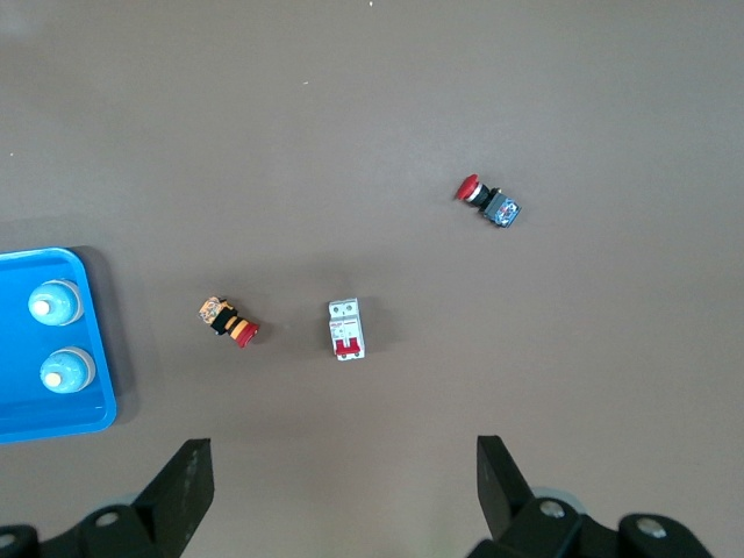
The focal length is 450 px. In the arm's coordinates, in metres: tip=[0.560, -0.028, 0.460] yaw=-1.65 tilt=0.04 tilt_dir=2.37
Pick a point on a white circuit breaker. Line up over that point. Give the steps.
White circuit breaker: pixel (347, 337)
Where the gripper would land: (372, 273)
Error right in the picture ≈ -0.031 m
Error up in the picture ≈ -0.072 m
Picture right, in the arm's axes = (cos(yaw), sin(yaw)) = (cos(-1.65), sin(-1.65)) = (-0.079, -0.997)
Picture up, in the arm's axes = (-sin(yaw), cos(yaw)) = (0.997, -0.079)
Move = error right × picture right + error up × picture up = -0.031 × (-0.079, -0.997) + (-0.072) × (0.997, -0.079) = (-0.069, 0.037) m
Goal = tip + move = (0.560, -0.028) + (-0.069, 0.037) = (0.491, 0.009) m
Distance to move = √((-0.069)² + 0.037²) = 0.078 m
Lined up to begin with (within 0.02 m)? 0.078 ≥ 0.02, so no
